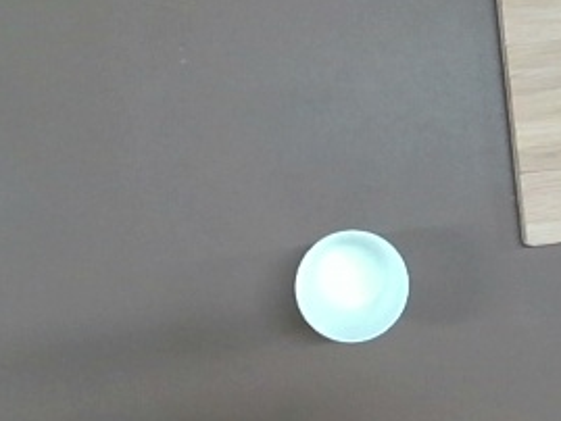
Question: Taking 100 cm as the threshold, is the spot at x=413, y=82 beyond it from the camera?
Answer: No.

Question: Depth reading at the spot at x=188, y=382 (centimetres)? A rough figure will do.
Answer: 64 cm.

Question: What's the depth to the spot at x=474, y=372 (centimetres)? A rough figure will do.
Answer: 62 cm.

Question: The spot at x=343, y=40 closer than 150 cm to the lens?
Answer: Yes.

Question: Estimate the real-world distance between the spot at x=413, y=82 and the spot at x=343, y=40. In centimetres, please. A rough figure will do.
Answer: 6 cm.

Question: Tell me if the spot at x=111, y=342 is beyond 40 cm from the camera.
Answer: Yes.

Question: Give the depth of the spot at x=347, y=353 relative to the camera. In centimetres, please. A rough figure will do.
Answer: 62 cm.

